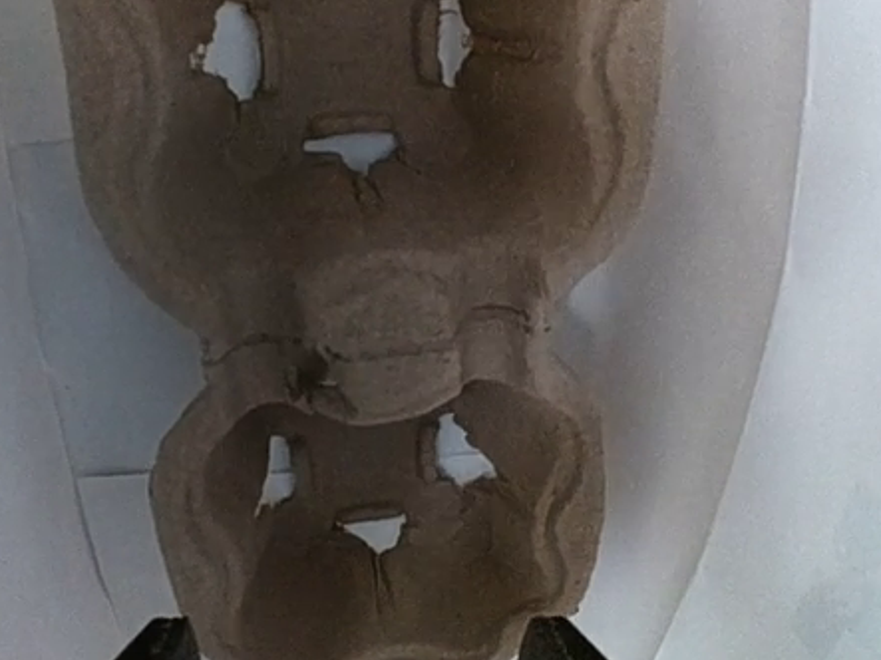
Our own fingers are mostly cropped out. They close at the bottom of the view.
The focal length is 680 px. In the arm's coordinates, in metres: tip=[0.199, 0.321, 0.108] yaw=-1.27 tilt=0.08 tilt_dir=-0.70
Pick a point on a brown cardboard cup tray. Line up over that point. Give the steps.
Brown cardboard cup tray: pixel (366, 283)
Where the gripper would land: (329, 372)
Gap right in the picture ≈ 0.007 m
Gap up in the picture ≈ 0.042 m
Picture right, in the arm's axes = (cos(yaw), sin(yaw)) = (cos(-1.27), sin(-1.27)) = (0.296, -0.955)
Picture up, in the arm's axes = (-sin(yaw), cos(yaw)) = (0.955, 0.296)
Move = gap right × picture right + gap up × picture up = 0.007 × (0.296, -0.955) + 0.042 × (0.955, 0.296) = (0.042, 0.006) m
Goal = tip + move = (0.199, 0.321) + (0.042, 0.006) = (0.241, 0.327) m
Distance to move = √(0.042² + 0.006²) = 0.042 m
Already lined up (within 0.02 m)? 0.042 ≥ 0.02, so no
